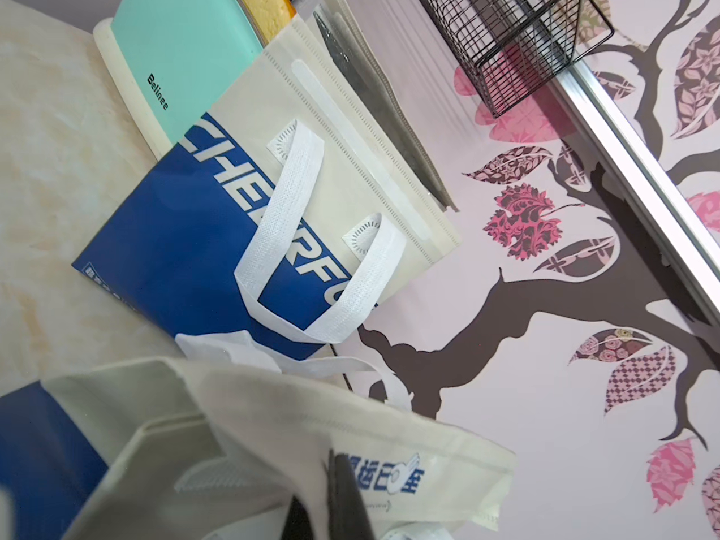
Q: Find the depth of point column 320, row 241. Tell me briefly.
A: Around 28.8 cm.
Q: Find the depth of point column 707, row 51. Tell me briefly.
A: Around 39.9 cm.
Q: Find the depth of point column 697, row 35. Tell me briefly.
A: Around 40.2 cm.
